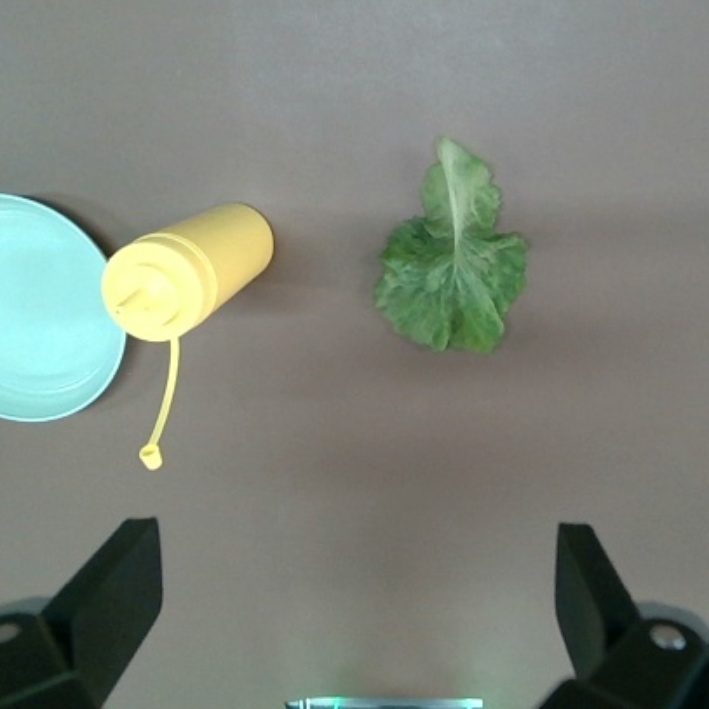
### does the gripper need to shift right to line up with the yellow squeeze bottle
no

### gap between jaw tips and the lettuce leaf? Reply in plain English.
15.1 inches away.

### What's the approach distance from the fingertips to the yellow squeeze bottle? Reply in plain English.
9.3 inches.

